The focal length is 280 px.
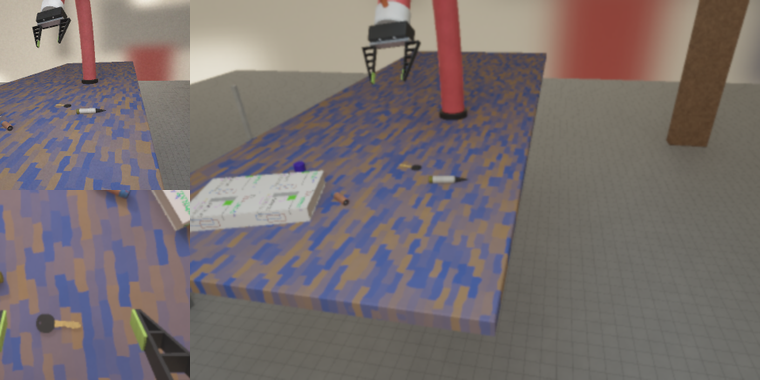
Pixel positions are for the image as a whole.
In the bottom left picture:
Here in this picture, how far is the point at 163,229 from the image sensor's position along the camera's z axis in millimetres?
373

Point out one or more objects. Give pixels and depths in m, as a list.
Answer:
- key (51,323): 0.352 m

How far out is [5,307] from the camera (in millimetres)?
356

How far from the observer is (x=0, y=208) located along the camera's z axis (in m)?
0.371

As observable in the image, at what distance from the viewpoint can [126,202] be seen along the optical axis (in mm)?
376

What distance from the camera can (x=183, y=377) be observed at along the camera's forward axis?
353 millimetres

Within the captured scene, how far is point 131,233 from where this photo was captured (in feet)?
1.219

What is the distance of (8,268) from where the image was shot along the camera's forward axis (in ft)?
1.186
